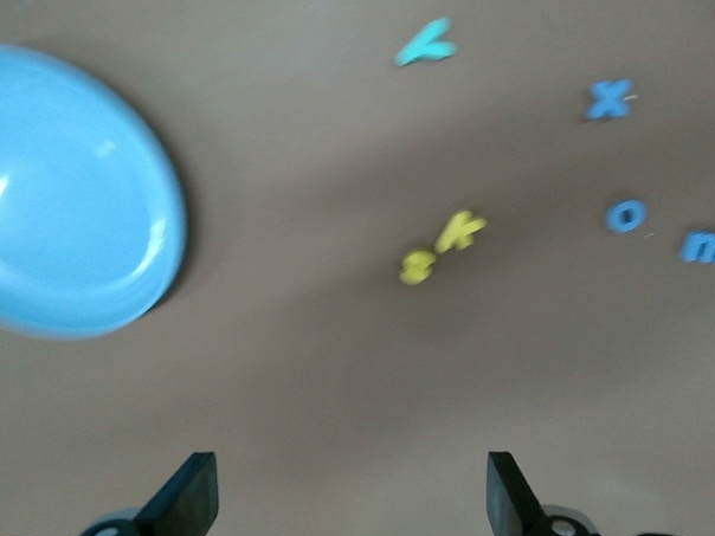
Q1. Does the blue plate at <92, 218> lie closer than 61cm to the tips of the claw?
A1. Yes

